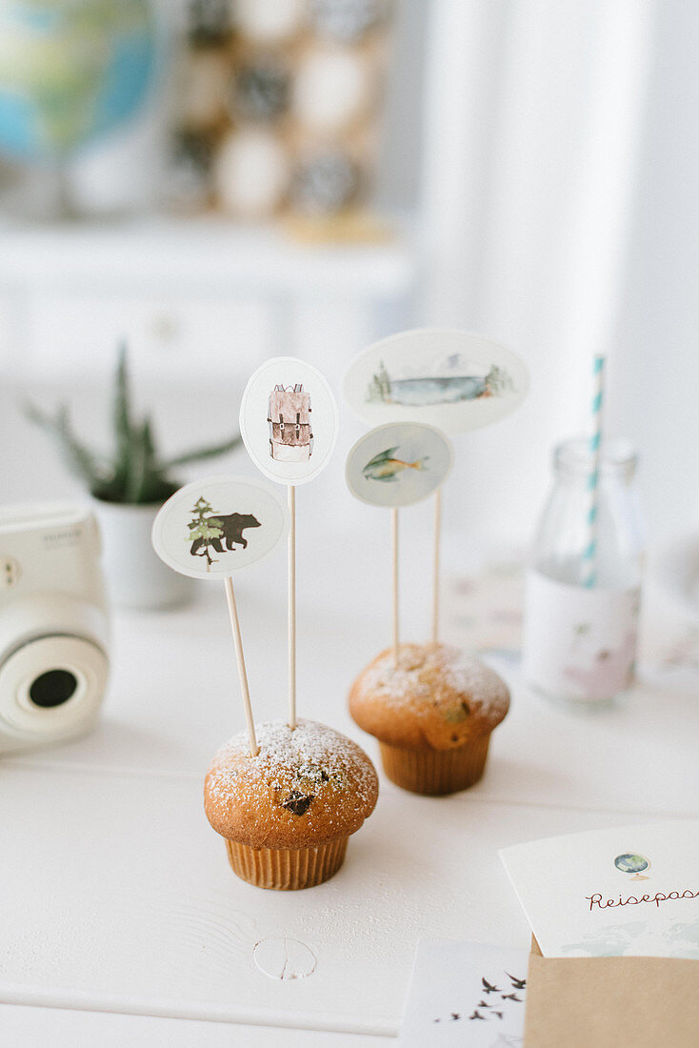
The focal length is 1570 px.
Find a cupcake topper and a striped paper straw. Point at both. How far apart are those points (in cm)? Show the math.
Cupcake topper: at (290, 444), depth ≈ 66.4 cm
Striped paper straw: at (593, 478), depth ≈ 79.3 cm
Difference across the image ≈ 14.9 cm
Depth difference = 79.3 - 66.4 = 12.9 cm
Straight-line distance = √(difference across the image² + depth difference²) = √(14.9² + 12.9²) = 19.7 cm
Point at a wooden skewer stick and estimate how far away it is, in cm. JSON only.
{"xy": [291, 606], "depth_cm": 67.4}
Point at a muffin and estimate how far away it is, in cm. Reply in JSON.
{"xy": [289, 802], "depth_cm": 65.5}
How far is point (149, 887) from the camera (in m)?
0.681
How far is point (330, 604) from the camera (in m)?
0.944
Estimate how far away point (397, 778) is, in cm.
74.8
